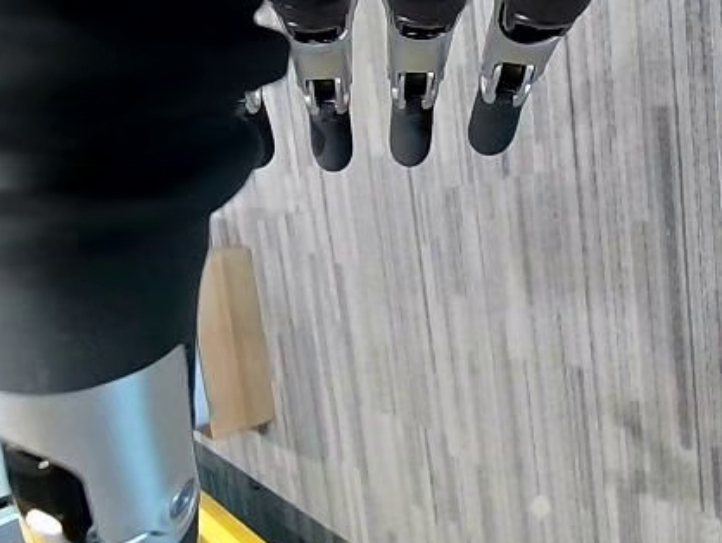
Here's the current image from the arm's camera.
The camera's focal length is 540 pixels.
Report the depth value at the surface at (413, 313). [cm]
Roughly 78.3 centimeters.
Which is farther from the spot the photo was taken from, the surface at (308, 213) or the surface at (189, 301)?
Farther: the surface at (308, 213)
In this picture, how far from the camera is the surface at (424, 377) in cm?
Depth: 80.2 centimeters.
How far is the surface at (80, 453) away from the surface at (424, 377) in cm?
Straight line: 75.6 centimeters.
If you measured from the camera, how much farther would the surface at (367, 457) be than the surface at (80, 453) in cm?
Something like 88.2 centimeters.
